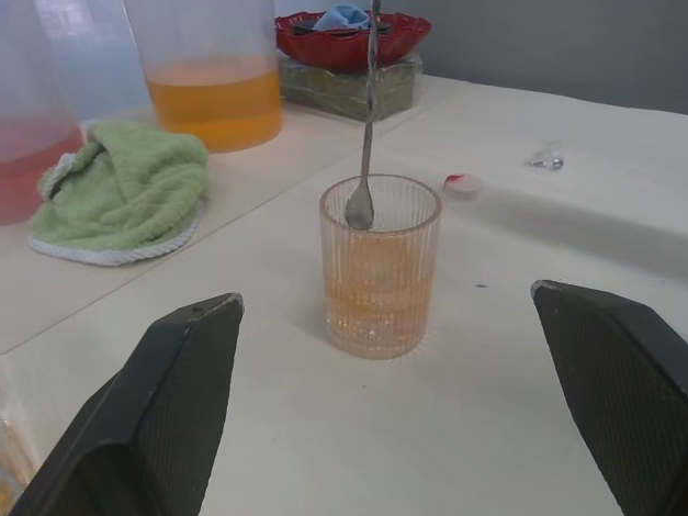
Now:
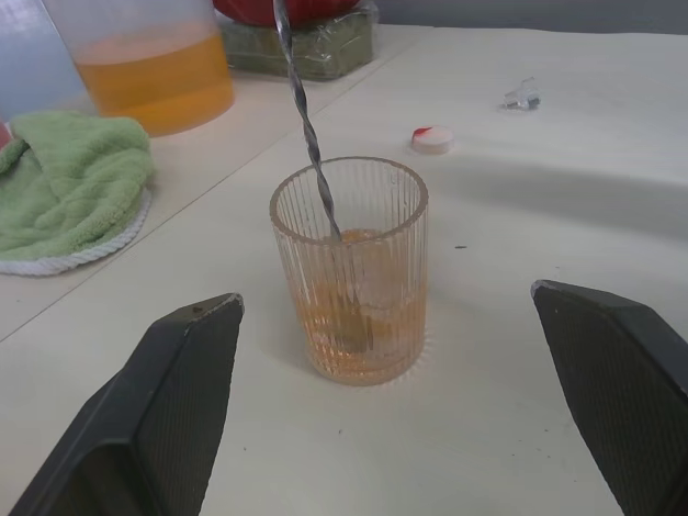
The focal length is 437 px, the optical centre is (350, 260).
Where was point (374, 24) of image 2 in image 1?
[418, 75]
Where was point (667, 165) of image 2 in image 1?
[677, 233]
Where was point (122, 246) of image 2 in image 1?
[176, 248]
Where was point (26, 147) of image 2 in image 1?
[101, 151]
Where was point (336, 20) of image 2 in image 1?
[383, 69]
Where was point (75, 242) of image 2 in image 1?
[137, 239]
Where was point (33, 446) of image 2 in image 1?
hidden
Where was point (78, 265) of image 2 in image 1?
[136, 260]
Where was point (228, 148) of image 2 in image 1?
[275, 172]
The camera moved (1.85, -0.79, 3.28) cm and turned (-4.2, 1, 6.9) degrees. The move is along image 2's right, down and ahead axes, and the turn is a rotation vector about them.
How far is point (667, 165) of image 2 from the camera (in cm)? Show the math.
Match in image 1: (677, 233)
Lens distortion: small
Without the rotation = (677, 233) rotated by (4.2, -1, -6.9) degrees = (661, 163)
Shift in x = 661 − 667 = -6 px, too small to triangulate
Depth ≈ 33.4 cm
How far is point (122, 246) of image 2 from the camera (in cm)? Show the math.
Match in image 1: (176, 248)
Lens distortion: small
Without the rotation = (176, 248) rotated by (4.2, -1, -6.9) degrees = (164, 237)
Shift in x = 164 − 122 = 42 px
Pixels from centre = 164 − 350 = -186 px
Depth = (focal length × move right − pixels from centre × move ahead) / shift = (437 × 1.85 − (-186) × 3.28) / 42 = (808.45 − (-610.08)) / 42 = 1418.53 / 42 = 33.8 cm
